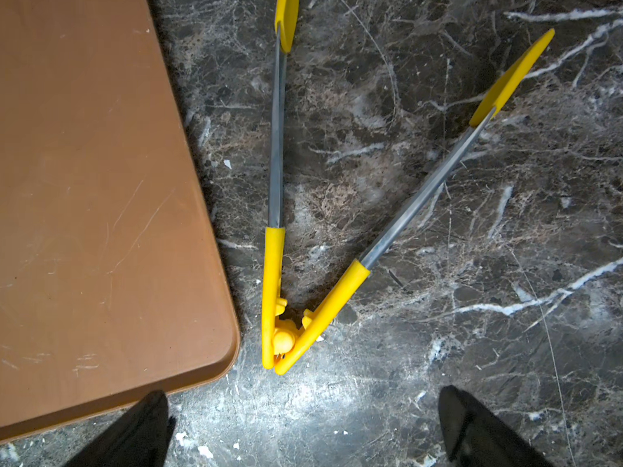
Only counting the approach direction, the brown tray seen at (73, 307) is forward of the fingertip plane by 0.126 meters.
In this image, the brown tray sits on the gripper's left.
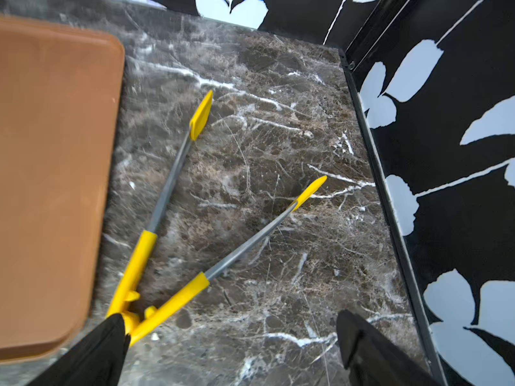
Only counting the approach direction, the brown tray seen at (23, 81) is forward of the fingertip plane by 0.241 meters.
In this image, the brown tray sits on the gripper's left.
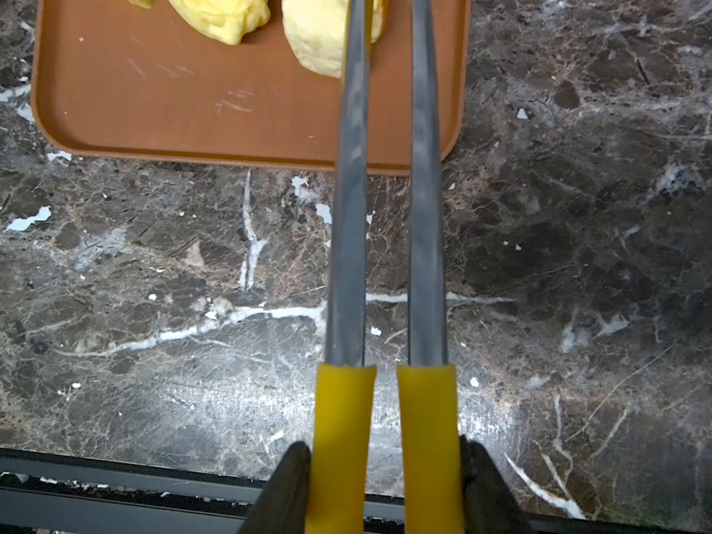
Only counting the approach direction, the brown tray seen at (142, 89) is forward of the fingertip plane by 0.192 meters.
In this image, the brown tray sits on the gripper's left.
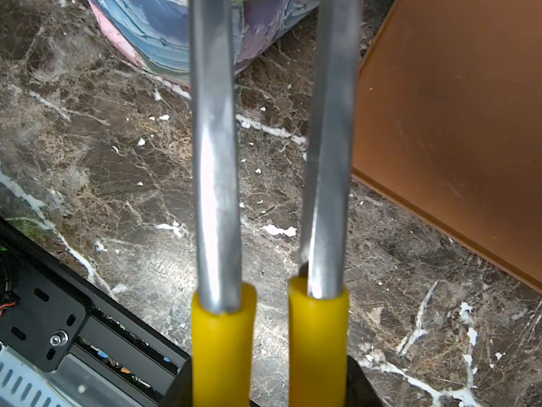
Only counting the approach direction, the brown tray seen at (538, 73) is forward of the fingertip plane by 0.229 meters.
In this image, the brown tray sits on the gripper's right.
